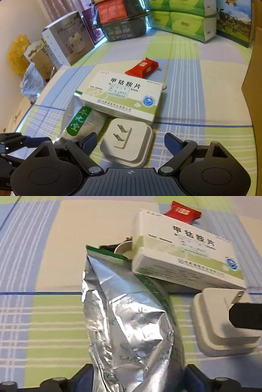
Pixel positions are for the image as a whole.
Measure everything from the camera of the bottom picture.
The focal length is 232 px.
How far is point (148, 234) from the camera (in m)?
0.20
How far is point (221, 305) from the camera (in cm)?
19.8
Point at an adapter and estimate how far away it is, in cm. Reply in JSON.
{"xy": [210, 317], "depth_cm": 18.9}
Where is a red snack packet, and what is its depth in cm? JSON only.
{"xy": [183, 211], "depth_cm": 28.1}
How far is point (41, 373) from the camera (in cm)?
16.4
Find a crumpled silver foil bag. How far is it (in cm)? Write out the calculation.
Pixel: (126, 326)
Edge pixels: (89, 342), (177, 336)
Size in the image = √((177 - 89)² + (342 - 336)²) = 88 px
True size ≈ 5.5 cm
Depth = focal length × true size / size in the image = 232 × 5.5 / 88 = 14.5 cm
